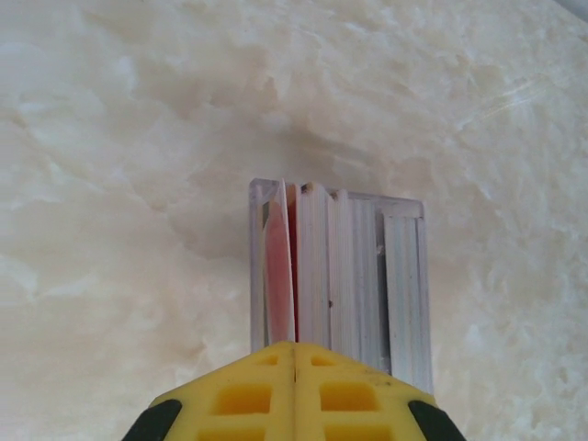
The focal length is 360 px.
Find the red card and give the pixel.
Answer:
[279, 265]

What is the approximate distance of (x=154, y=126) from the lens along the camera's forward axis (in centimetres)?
17.9

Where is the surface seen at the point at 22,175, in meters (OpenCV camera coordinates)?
(-0.117, -0.021, 0.153)

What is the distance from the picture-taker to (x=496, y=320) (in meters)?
0.267

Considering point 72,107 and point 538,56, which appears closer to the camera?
point 72,107

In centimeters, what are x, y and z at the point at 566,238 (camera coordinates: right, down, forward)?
(24.1, 1.2, 31.6)

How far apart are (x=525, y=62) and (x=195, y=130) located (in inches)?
11.96

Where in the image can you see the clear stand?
(386,276)

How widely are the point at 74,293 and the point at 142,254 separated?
0.032 meters

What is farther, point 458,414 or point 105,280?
point 458,414

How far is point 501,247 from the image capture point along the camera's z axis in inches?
10.95

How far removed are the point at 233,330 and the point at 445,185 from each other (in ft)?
0.585

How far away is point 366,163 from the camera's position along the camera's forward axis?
0.231 meters

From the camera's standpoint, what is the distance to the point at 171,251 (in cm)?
17.6

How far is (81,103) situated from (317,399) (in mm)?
169

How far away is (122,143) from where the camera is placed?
17.2 centimetres

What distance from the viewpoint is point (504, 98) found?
0.300 metres

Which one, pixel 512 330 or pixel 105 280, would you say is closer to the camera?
pixel 105 280

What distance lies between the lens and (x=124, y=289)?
166 millimetres
